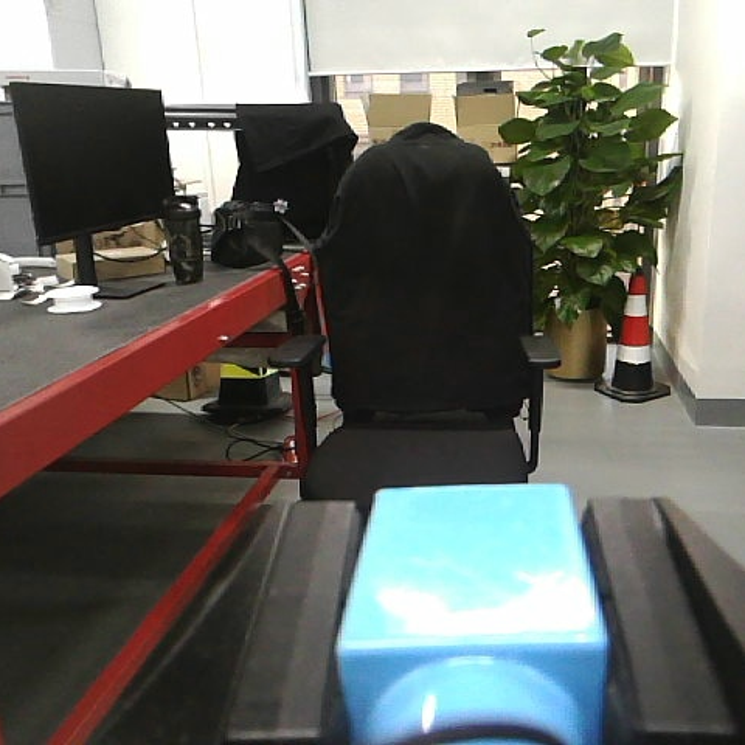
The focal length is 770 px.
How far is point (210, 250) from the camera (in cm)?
201.7
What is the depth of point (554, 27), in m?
3.318
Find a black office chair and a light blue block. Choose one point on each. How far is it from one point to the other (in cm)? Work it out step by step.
Black office chair: pixel (422, 309), depth ≈ 190.3 cm
Light blue block: pixel (474, 598), depth ≈ 8.4 cm
Difference across the image ≈ 17.6 cm
Depth difference = 190.3 - 8.4 = 181.9 cm
Total distance = √(difference across the image² + depth difference²) = √(17.6² + 181.9²) = 182.7 cm
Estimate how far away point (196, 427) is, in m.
2.826
